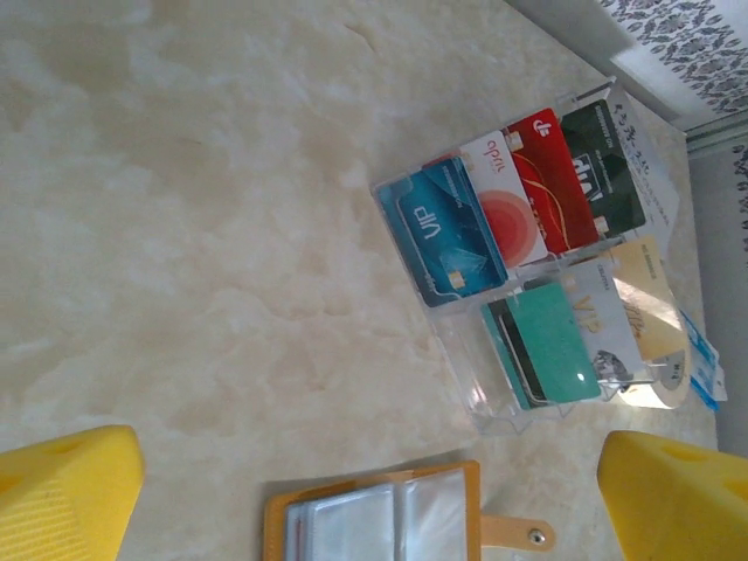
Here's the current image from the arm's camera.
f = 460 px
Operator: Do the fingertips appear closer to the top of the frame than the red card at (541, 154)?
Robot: No.
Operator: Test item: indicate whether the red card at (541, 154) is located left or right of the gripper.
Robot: The red card at (541, 154)? right.
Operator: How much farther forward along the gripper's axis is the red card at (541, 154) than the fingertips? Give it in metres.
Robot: Roughly 0.222 m.
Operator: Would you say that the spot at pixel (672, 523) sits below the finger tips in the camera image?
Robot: Yes.
